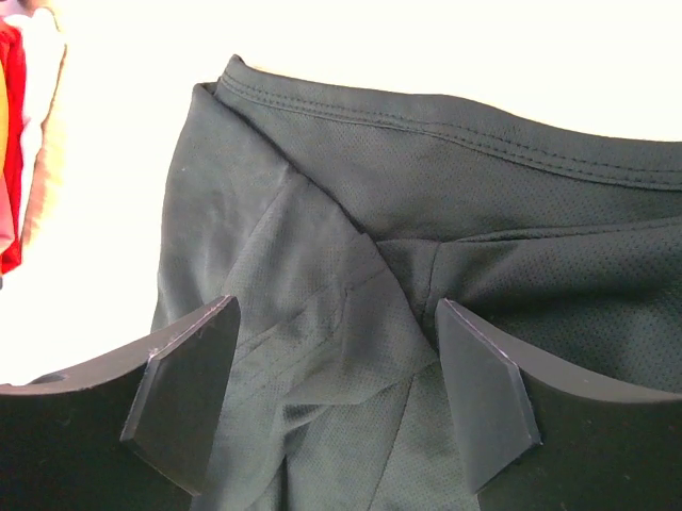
From the camera's point of view, is the point at (538, 81) more than 9.2 inches away? Reply YES or NO. NO
How far back from the lens is the point at (578, 299)? No need to be exact. Around 5 inches
ok so the point at (523, 345) and the point at (376, 81), which one is further away from the camera in this shot The point at (376, 81)
From the camera's viewpoint, is the point at (376, 33) closer in than the point at (115, 391)? Reply YES or NO. NO
camera to the point at (329, 444) distance pls
No need to be exact. Around 7 inches
